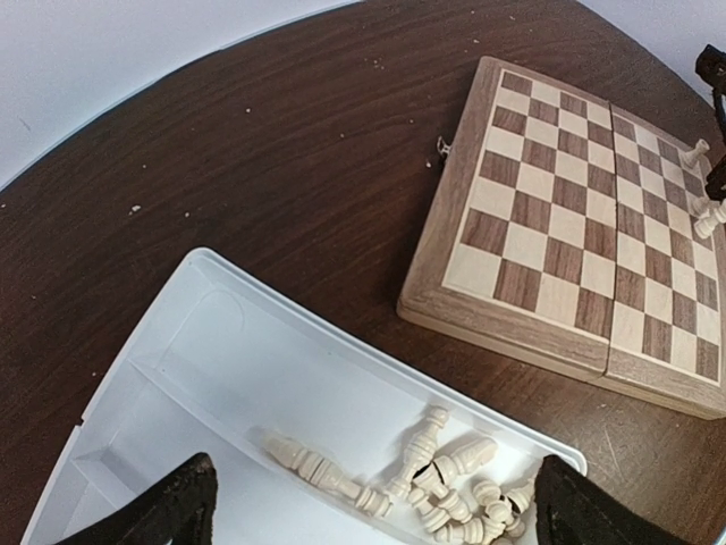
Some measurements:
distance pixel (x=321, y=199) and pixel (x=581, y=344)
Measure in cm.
roughly 21.3 centimeters
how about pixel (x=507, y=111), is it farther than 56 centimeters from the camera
no
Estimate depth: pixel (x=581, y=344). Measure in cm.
roughly 21.9 centimeters
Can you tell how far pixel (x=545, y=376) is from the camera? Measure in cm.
roughly 23.6 centimeters
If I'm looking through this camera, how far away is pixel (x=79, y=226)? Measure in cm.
roughly 27.4 centimeters
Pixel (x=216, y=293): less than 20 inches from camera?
yes
